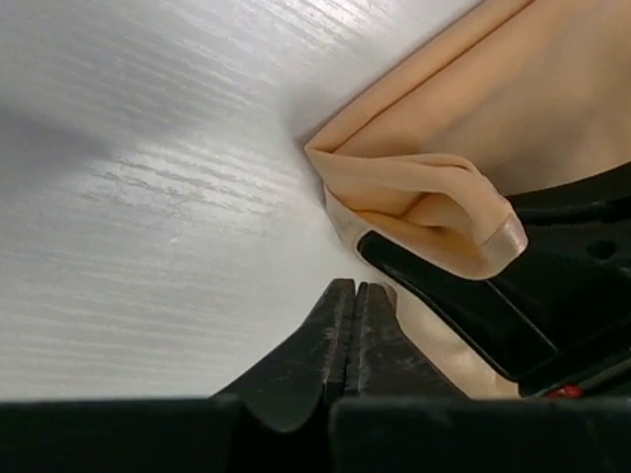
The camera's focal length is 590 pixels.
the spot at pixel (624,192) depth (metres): 0.186
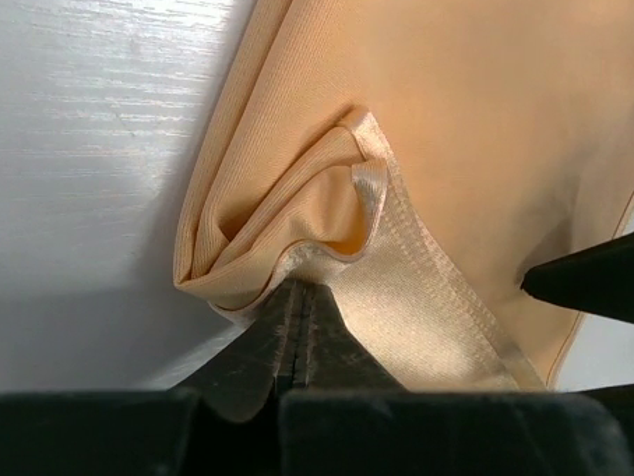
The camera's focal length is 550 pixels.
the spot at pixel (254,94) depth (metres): 0.127
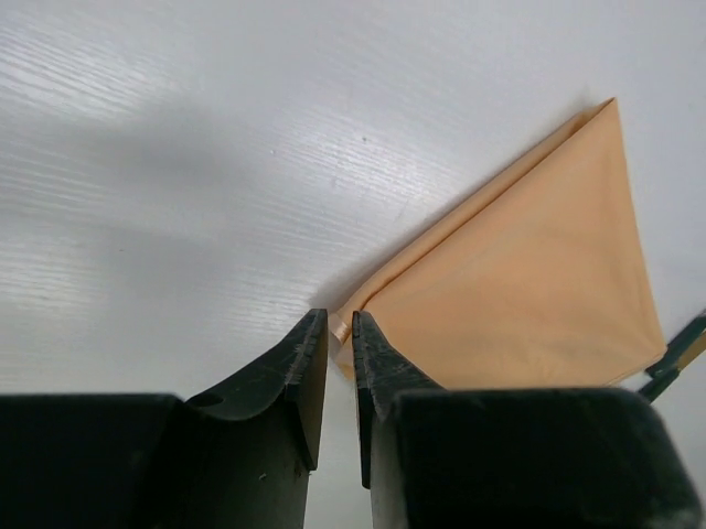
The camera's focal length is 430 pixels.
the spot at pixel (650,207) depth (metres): 0.343
